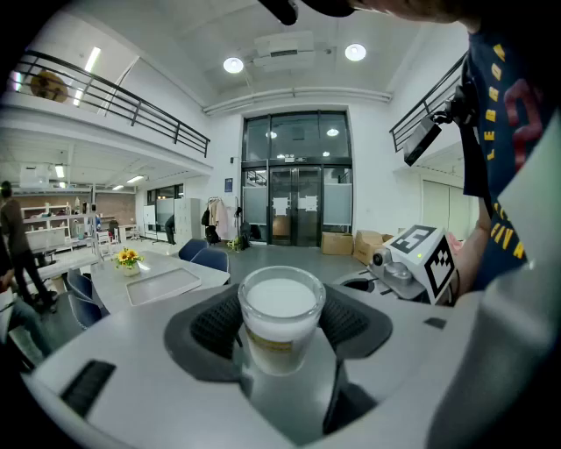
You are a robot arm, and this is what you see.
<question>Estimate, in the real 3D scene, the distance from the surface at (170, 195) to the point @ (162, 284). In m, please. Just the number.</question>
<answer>6.35</answer>
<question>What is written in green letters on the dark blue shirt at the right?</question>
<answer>The letters on the dark blue shirt are yellow, not green, and I can't read all of them clearly.</answer>
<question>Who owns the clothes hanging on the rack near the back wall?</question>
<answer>I can't tell from the photo who owns those clothes.</answer>
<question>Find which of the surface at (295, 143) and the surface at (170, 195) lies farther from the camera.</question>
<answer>surface at (170, 195)</answer>
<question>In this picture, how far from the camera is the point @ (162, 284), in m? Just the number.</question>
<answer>0.55</answer>
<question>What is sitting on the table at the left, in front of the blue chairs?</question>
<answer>It's a small arrangement of yellow flowers.</answer>
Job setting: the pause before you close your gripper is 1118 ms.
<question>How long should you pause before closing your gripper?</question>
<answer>1118 ms</answer>
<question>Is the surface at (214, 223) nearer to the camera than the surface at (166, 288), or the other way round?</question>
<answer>surface at (166, 288)</answer>
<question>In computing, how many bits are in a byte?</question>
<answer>Eight bits</answer>
